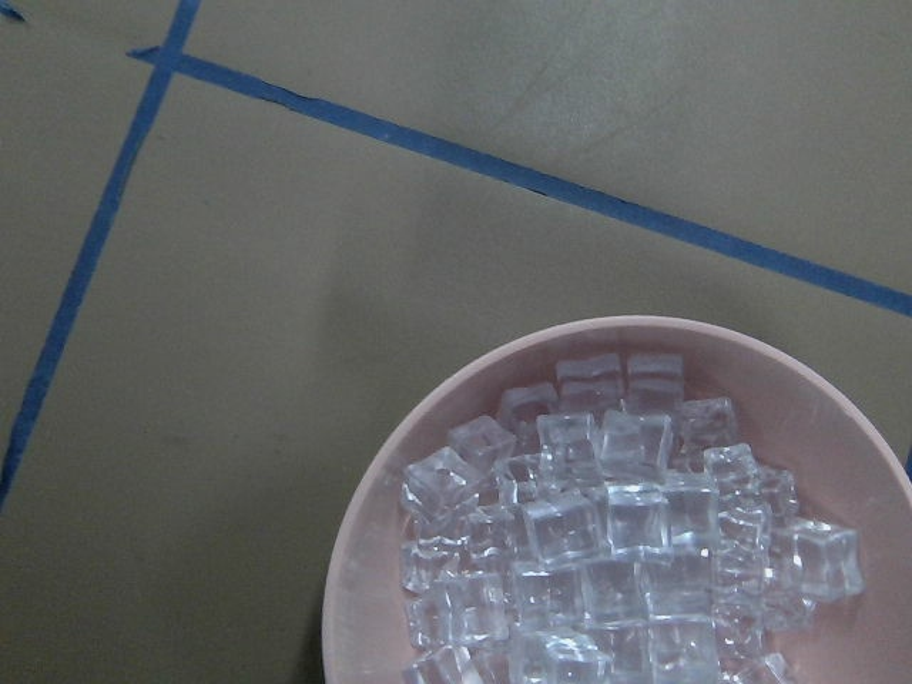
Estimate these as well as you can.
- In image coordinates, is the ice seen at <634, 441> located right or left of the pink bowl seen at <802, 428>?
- Left
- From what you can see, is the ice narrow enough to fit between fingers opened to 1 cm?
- No
